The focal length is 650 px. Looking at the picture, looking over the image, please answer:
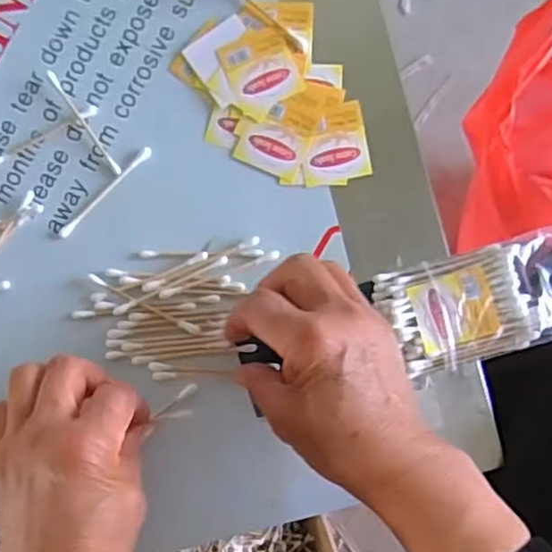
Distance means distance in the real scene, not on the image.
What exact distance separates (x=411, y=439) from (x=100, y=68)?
0.284 meters

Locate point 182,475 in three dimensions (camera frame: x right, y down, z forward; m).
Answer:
(-0.055, 0.117, 0.363)

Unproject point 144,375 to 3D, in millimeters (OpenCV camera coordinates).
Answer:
(-78, 59, 372)

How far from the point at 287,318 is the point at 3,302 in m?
0.184

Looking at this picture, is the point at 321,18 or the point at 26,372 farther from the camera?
the point at 321,18

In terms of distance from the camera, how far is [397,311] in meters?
0.376

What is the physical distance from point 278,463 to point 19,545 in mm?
154

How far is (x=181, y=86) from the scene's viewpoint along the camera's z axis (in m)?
0.413

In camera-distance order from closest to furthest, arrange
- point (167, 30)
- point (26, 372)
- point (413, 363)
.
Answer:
point (26, 372)
point (413, 363)
point (167, 30)

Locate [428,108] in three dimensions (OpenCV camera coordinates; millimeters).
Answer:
(188, -202, 915)

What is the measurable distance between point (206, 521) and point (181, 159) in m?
0.215

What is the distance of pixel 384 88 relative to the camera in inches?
16.48

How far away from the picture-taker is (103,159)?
15.78 inches

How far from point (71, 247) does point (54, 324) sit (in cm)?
4.7

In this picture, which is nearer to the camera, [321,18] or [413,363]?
[413,363]

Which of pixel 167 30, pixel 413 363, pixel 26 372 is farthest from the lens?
pixel 167 30

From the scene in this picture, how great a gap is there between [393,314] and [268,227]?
90 mm

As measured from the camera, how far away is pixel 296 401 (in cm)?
30.7

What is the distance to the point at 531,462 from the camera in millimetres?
371

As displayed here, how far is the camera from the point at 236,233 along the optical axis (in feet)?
1.309

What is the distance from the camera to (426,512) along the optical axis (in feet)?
0.920

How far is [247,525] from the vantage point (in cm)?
36.3
